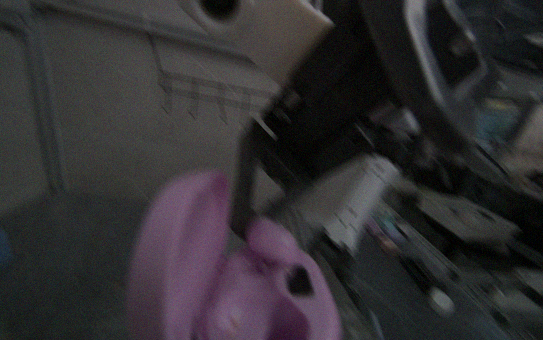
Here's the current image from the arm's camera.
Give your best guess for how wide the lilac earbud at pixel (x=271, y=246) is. 1.5 cm
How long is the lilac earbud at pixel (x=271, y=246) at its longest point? 2.1 cm
